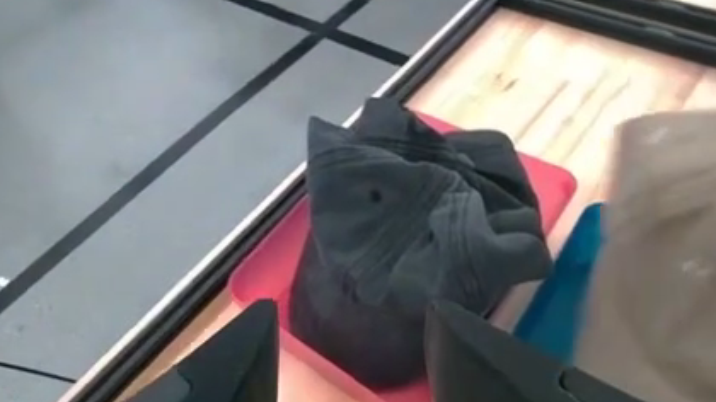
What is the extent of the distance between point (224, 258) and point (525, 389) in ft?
1.534

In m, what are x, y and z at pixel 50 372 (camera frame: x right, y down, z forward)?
(-0.833, 0.463, 1.392)

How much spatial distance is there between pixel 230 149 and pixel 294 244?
59.07 inches

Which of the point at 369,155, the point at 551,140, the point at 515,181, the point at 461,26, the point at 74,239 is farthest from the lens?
the point at 74,239

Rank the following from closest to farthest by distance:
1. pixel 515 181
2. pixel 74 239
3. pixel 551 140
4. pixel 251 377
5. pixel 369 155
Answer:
pixel 251 377 → pixel 369 155 → pixel 515 181 → pixel 551 140 → pixel 74 239

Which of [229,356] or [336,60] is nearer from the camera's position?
[229,356]

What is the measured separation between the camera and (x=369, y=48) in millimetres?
2231

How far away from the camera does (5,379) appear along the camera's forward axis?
1.374 meters

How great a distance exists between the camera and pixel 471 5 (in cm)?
73.6

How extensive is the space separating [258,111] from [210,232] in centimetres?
56.5

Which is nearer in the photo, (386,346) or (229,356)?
(229,356)

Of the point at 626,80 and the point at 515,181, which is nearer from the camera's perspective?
the point at 515,181

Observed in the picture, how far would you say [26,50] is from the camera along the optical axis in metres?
2.414

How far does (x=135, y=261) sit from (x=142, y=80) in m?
0.922

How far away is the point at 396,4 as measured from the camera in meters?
2.423

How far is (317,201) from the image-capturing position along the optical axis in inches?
15.81

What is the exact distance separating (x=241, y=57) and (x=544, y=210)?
1.991 meters

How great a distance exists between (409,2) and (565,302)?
215.8 centimetres

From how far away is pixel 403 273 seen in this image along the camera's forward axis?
0.378 meters

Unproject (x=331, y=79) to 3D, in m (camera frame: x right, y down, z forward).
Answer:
(-0.106, -0.461, 2.127)

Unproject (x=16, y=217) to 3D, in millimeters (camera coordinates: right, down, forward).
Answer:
(-1160, 53, 1762)

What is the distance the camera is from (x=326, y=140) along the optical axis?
407mm

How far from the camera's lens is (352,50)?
2241 mm
